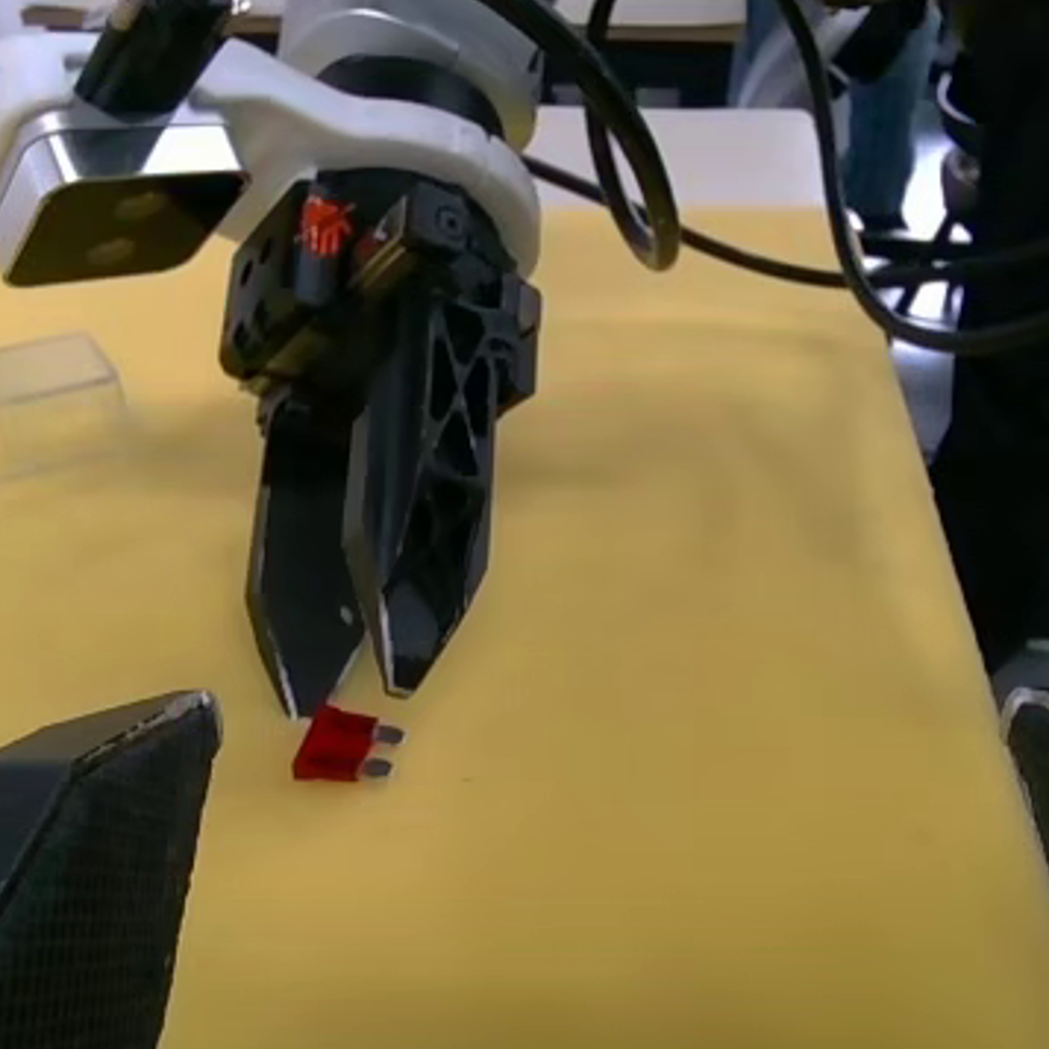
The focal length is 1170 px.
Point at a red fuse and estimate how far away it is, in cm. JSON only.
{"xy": [339, 744], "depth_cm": 22.4}
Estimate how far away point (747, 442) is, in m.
0.328
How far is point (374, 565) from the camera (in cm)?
21.6
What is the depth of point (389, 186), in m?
0.231
